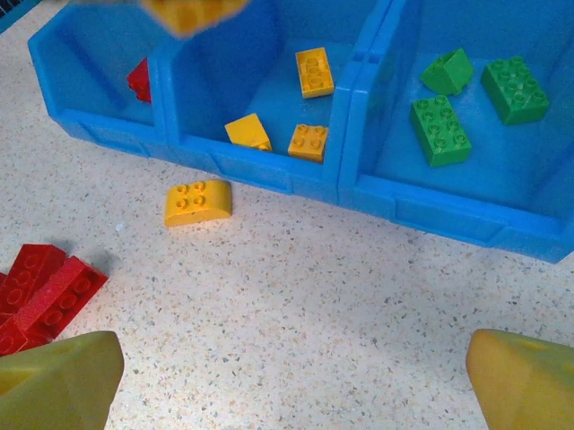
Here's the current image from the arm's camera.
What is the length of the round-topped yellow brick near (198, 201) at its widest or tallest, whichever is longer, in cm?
In the real world, the longest dimension of the round-topped yellow brick near (198, 201) is about 6.0 cm.

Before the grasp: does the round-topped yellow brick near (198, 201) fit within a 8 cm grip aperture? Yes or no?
Yes.

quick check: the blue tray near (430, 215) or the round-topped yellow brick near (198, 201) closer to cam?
For the blue tray near (430, 215) versus the round-topped yellow brick near (198, 201), closer to the camera is the blue tray.

